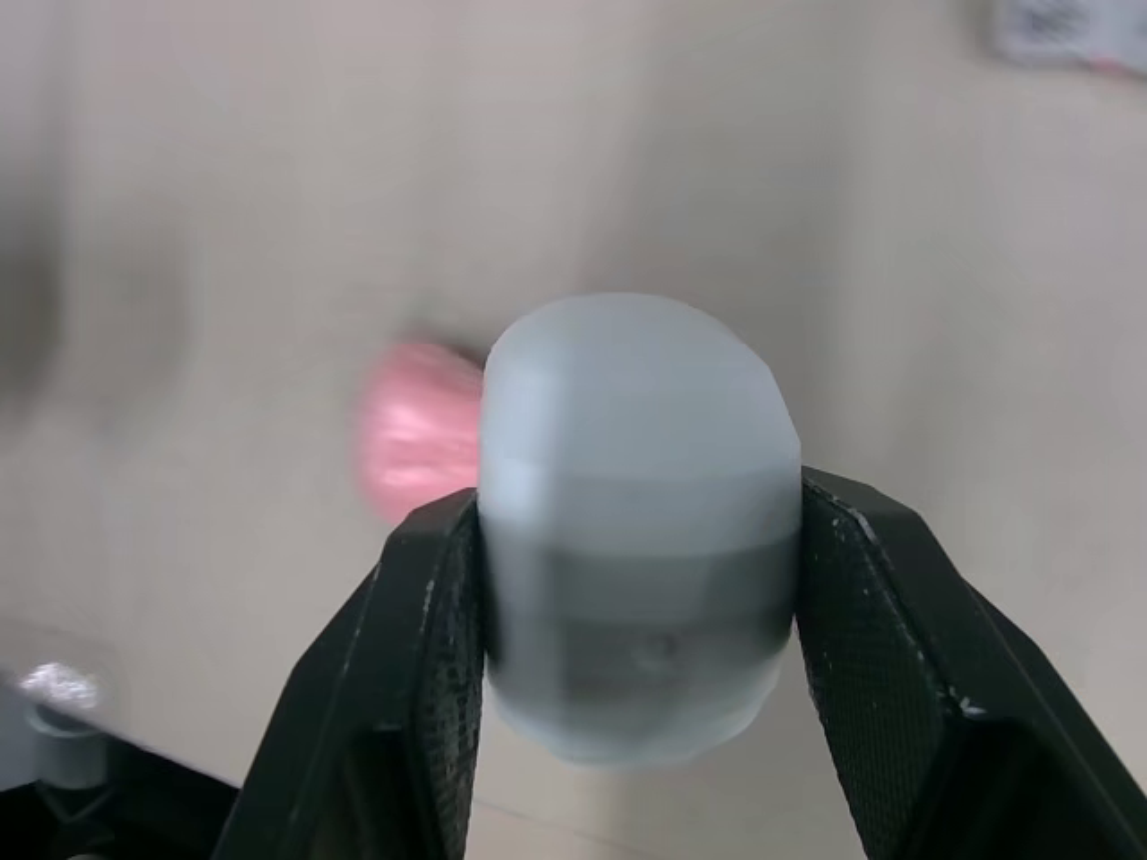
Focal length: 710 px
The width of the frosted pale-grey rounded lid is 3.8 cm.
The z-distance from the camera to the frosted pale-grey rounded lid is 7.7 cm.
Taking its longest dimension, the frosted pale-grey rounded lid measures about 5.9 cm.
